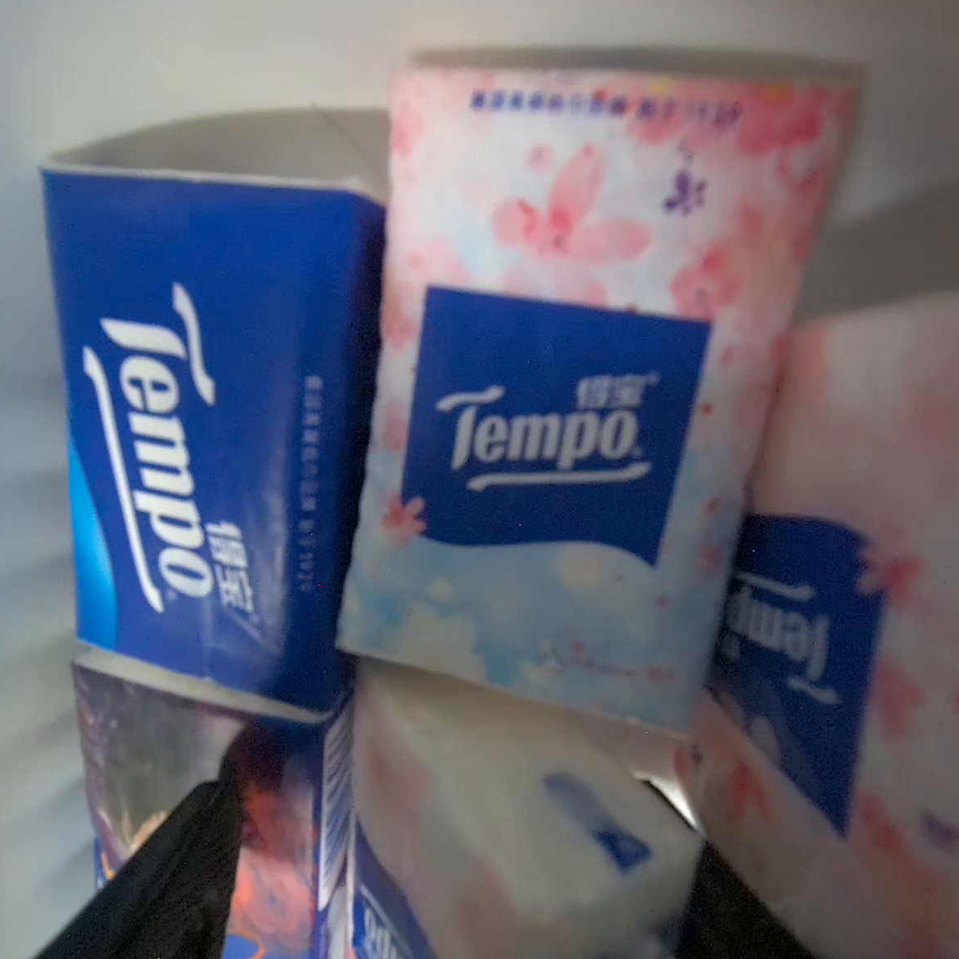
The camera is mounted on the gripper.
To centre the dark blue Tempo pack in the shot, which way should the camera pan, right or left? Left
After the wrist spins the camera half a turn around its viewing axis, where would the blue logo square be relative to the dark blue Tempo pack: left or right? Left
